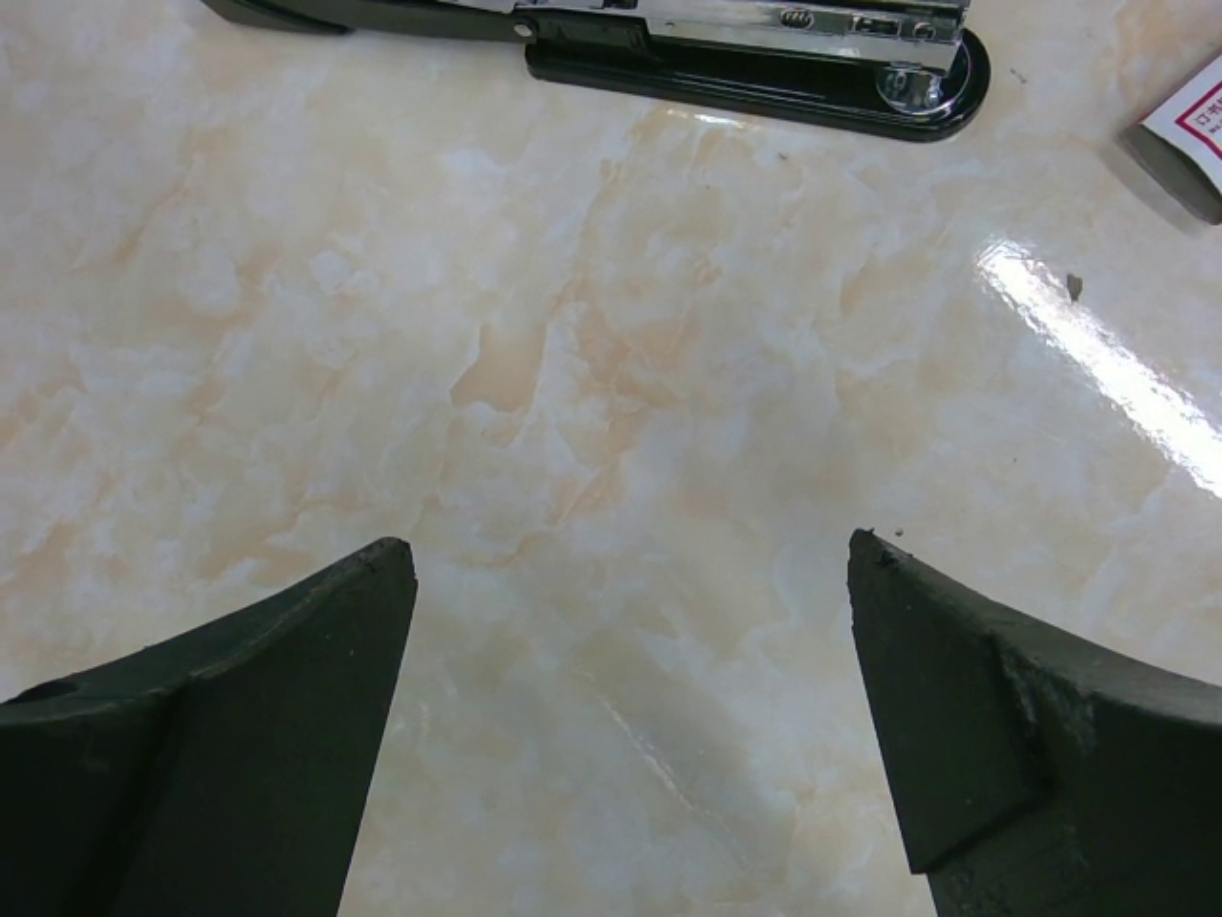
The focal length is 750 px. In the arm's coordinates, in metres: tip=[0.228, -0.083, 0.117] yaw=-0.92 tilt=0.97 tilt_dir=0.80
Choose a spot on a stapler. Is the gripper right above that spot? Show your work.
Stapler: pixel (892, 67)
Spot straight below the gripper: (694, 542)
Error right in the picture ≈ 0.065 m
Error up in the picture ≈ 0.144 m
Picture right, in the arm's axes = (cos(yaw), sin(yaw)) = (cos(-0.92), sin(-0.92)) = (0.606, -0.796)
Picture up, in the arm's axes = (-sin(yaw), cos(yaw)) = (0.796, 0.606)
Move = error right × picture right + error up × picture up = 0.065 × (0.606, -0.796) + 0.144 × (0.796, 0.606) = (0.154, 0.036) m
Target = tip + move = (0.228, -0.083) + (0.154, 0.036) = (0.382, -0.047) m
Length of the move = √(0.154² + 0.036²) = 0.158 m
Lined up (within 0.02 m)? 0.158 ≥ 0.02, so no
